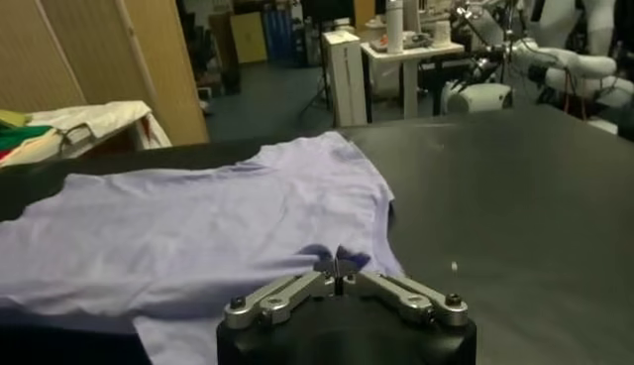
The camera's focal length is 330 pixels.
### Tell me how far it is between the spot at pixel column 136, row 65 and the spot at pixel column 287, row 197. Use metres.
2.106

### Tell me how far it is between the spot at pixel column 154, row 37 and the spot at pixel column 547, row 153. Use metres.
2.400

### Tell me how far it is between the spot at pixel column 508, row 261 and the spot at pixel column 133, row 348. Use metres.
0.337

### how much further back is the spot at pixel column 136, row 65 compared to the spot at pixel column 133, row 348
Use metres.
1.774

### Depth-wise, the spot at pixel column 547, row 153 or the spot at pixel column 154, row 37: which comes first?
spot at pixel column 547, row 153

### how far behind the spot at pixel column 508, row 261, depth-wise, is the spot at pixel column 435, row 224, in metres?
0.060

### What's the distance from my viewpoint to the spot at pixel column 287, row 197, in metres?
0.433

